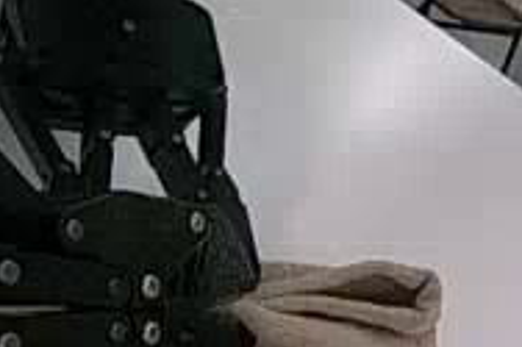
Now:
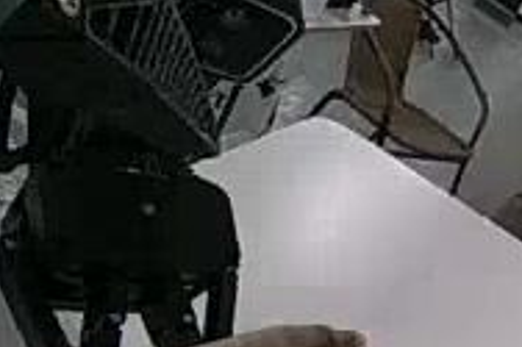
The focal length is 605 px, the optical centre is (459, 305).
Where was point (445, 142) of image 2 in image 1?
[497, 12]
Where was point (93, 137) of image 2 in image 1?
out of view
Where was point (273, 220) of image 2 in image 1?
[262, 65]
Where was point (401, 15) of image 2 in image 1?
out of view
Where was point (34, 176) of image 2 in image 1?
moved
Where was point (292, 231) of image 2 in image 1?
[282, 78]
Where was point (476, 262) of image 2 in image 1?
[489, 123]
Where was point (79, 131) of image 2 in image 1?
out of view
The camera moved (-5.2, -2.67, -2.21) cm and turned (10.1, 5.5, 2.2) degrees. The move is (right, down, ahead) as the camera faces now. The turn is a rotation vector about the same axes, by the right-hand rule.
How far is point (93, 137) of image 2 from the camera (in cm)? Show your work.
In image 1: out of view, so can't triangulate
Depth ≈ 25.1 cm
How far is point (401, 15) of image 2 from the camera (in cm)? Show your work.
In image 1: out of view, so can't triangulate
Depth ≈ 177.0 cm
